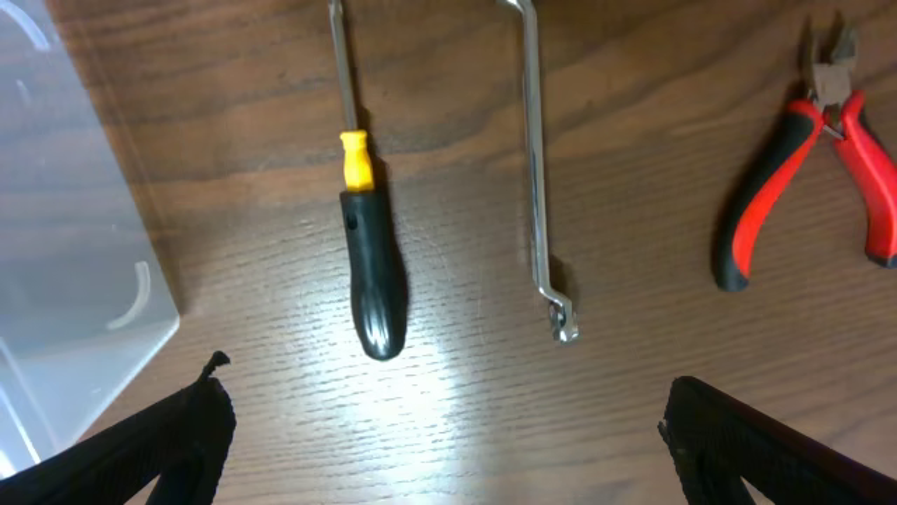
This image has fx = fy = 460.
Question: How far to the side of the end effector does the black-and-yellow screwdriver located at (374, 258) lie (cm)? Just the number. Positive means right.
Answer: -2.9

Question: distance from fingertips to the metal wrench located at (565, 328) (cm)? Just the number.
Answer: 11.5

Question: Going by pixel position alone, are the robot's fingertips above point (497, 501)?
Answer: yes

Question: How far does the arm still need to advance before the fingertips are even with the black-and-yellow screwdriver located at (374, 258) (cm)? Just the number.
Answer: 9.6

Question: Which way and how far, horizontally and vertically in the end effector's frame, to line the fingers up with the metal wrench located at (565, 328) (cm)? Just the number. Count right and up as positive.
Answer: [5.2, -4.2]

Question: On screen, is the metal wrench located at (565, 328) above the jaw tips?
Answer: yes

